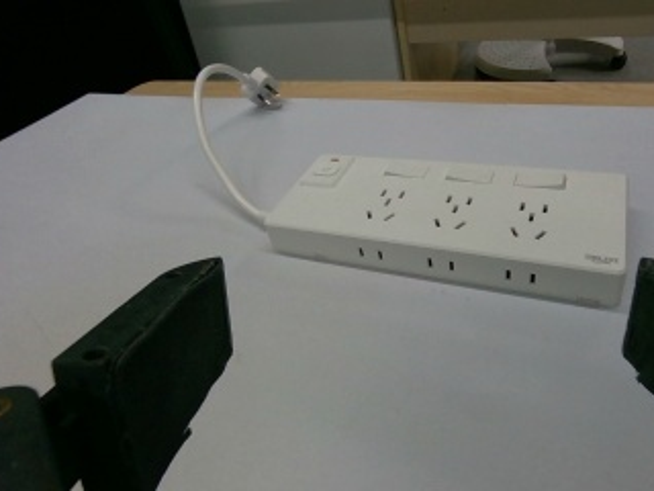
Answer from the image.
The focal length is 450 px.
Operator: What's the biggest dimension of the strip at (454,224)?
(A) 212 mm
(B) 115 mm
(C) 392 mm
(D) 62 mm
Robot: A
